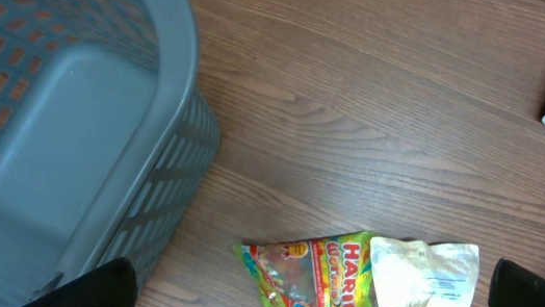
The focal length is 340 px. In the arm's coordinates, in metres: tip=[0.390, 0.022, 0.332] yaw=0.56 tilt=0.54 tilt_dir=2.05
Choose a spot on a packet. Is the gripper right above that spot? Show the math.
Packet: pixel (311, 274)
Going straight down, the gripper lands at: (297, 206)
Gap right in the image: about 0.016 m
Gap up in the image: about -0.074 m
Image right, in the arm's axes = (cos(yaw), sin(yaw)) = (cos(0.56), sin(0.56)) = (0.847, 0.531)
Image up, in the arm's axes = (-sin(yaw), cos(yaw)) = (-0.531, 0.847)
Move = gap right * image right + gap up * image up = 0.016 * (0.847, 0.531) + (-0.074) * (-0.531, 0.847) = (0.053, -0.054) m
New position = tip + move = (0.390, 0.022) + (0.053, -0.054) = (0.443, -0.032) m
Length of the move = sqrt(0.053^2 + (-0.054)^2) = 0.076 m
Lined up (within 0.02 m)? 0.076 >= 0.02, so no
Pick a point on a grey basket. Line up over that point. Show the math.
Grey basket: pixel (96, 128)
Going straight down, the gripper lands at: (297, 206)
Gap right in the image: about -0.261 m
Gap up in the image: about 0.099 m
Image right, in the arm's axes = (cos(yaw), sin(yaw)) = (cos(0.56), sin(0.56)) = (0.847, 0.531)
Image up, in the arm's axes = (-sin(yaw), cos(yaw)) = (-0.531, 0.847)
Move = gap right * image right + gap up * image up = -0.261 * (0.847, 0.531) + 0.099 * (-0.531, 0.847) = (-0.274, -0.055) m
New position = tip + move = (0.390, 0.022) + (-0.274, -0.055) = (0.116, -0.033) m
Length of the move = sqrt((-0.274)^2 + (-0.055)^2) = 0.279 m
Lined up before moving (within 0.02 m)? 0.279 >= 0.02, so no
